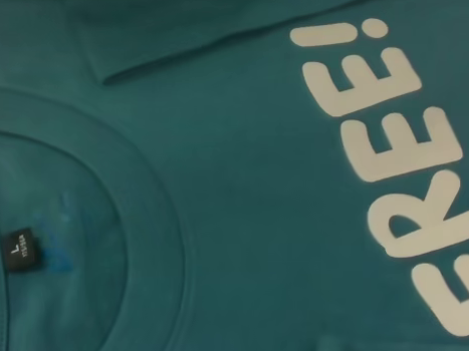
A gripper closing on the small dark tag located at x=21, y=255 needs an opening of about 1.4 centimeters.
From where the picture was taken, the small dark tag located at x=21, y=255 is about 25.4 centimeters away.
